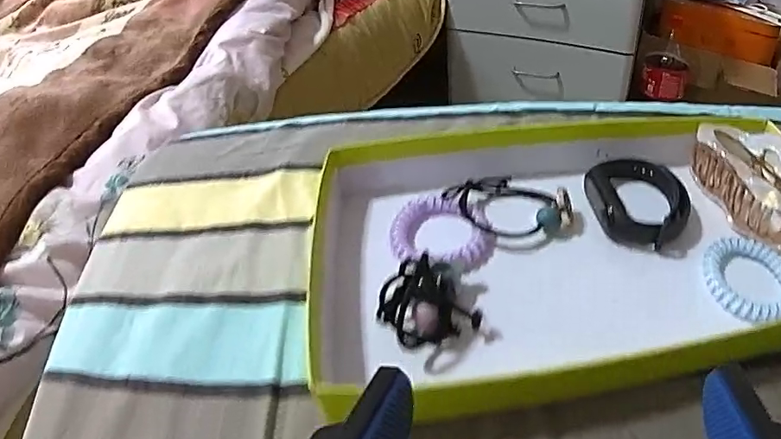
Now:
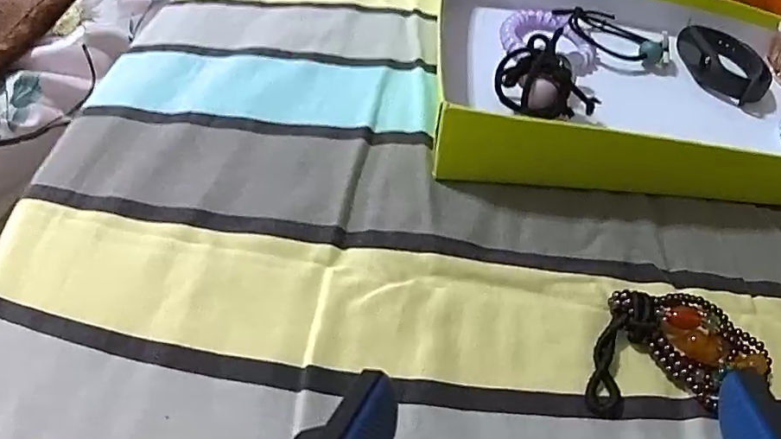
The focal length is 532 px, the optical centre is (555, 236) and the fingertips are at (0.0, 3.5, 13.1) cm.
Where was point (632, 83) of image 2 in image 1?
[532, 261]
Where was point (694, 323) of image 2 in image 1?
out of view
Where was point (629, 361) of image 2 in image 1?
out of view
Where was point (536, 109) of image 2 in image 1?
[423, 335]
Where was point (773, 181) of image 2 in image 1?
[677, 364]
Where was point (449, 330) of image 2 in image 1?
out of view
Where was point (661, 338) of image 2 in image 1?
out of view
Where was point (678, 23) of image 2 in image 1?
[586, 161]
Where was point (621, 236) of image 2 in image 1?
out of view
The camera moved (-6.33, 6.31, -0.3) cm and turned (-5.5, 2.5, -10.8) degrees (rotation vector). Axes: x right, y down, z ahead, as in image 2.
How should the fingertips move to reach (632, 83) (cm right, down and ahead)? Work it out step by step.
Same point in image 1: (532, 261)
Lens distortion: small
With the camera's turn undone = (532, 261) rotated by (5.5, -2.5, 10.8) degrees = (509, 203)
Shift in x = 509 - 632 = -123 px
Pixels from centre = 509 - 555 = -46 px
Depth = (focal length · move right - pixels from centre · move ahead) / shift = (532 · (-6.33) - (-46) · (-0.3)) / (-123) = (-3367.56 - 13.8) / (-123) = -3381.36 / (-123) = 27.5 cm
Right of the camera ≈ 4.1 cm
Down from the camera ≈ -8.2 cm
From the fingertips = (right, down, depth) - fingertips = (4.1, -8.2, 27.5) - (0.0, 3.5, 13.1) = (4.1, -11.7, 14.4) cm
Between the fingers? no
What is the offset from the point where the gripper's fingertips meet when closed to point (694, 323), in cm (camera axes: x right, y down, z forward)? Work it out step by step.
Same point in image 1: out of view, so can't triangulate
Estimated depth ≈ 17.1 cm
Right of the camera ≈ 4.6 cm
Down from the camera ≈ 2.9 cm
From the fingertips = (right, down, depth) - fingertips = (4.6, 2.9, 17.1) - (0.0, 3.5, 13.1) = (4.6, -0.6, 4.0) cm
Between the fingers? no
